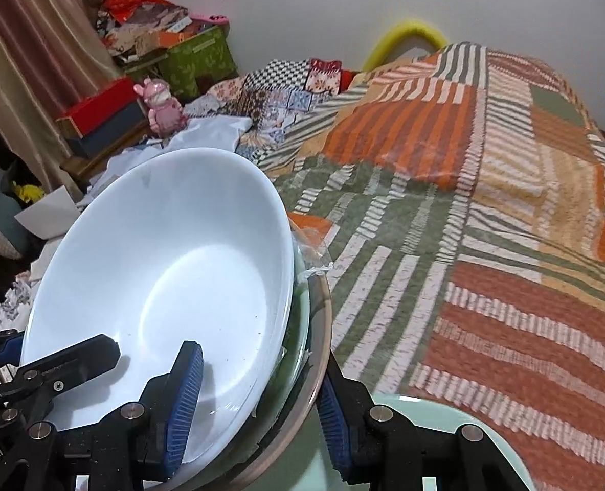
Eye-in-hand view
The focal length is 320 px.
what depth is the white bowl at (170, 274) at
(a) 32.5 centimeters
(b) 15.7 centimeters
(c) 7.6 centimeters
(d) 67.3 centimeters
(b) 15.7 centimeters
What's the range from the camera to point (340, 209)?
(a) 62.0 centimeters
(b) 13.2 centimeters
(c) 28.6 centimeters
(c) 28.6 centimeters
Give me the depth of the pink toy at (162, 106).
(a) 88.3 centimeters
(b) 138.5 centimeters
(a) 88.3 centimeters
